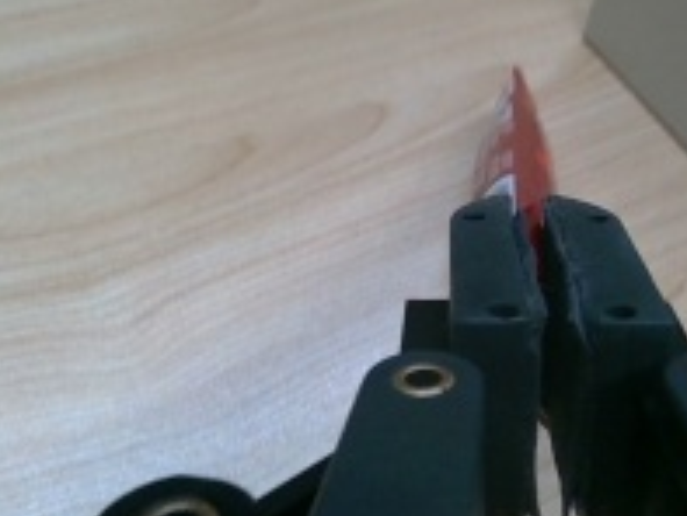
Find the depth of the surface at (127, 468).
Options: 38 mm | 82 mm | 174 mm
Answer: 174 mm
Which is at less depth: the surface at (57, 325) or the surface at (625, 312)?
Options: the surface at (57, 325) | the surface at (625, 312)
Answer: the surface at (625, 312)
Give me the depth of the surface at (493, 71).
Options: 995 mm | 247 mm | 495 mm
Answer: 247 mm
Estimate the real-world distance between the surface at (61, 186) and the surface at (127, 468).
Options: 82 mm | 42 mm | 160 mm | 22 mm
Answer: 82 mm
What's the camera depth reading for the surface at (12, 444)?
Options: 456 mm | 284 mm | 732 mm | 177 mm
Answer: 177 mm
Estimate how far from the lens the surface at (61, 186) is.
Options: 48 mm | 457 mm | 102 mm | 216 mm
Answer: 216 mm
